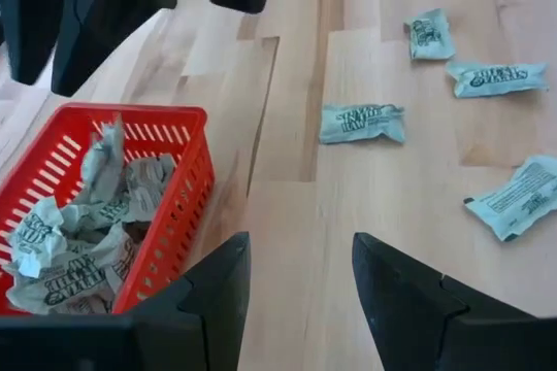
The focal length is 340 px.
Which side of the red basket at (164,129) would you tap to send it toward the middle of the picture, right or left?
left
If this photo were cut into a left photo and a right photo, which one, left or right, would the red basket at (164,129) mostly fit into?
left
